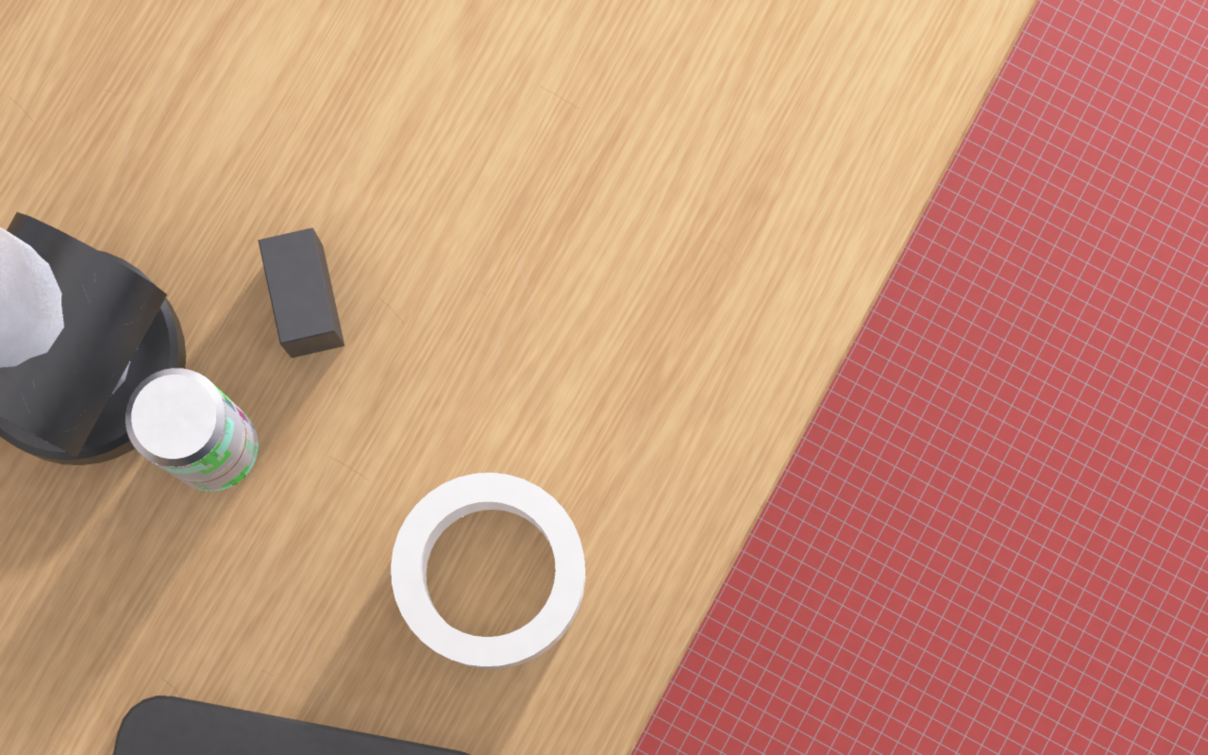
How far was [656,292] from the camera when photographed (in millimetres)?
1460

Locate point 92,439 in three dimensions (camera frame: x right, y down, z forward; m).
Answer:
(-0.291, 0.035, 1.413)

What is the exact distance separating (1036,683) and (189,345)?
0.920m

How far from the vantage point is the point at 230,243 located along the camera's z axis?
4.807 ft

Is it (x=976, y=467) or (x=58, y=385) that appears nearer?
(x=58, y=385)

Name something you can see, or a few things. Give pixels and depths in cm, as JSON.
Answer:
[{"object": "box", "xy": [301, 293], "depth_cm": 140.7}]

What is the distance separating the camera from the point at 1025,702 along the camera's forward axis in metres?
2.087

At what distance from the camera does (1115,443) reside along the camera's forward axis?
2119 millimetres

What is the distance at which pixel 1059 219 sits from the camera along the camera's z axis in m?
2.148

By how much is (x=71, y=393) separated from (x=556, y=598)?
28.9cm

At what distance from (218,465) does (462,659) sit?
17.3 cm

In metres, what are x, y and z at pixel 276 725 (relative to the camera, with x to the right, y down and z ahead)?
(-0.186, 0.198, 1.413)

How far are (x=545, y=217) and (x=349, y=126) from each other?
12.9cm

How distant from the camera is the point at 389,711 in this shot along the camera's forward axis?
1.424 metres

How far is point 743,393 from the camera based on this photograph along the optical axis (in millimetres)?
1451

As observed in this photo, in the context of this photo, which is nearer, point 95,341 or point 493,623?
point 95,341

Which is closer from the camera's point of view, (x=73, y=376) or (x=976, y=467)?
(x=73, y=376)

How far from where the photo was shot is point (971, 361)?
6.987 ft
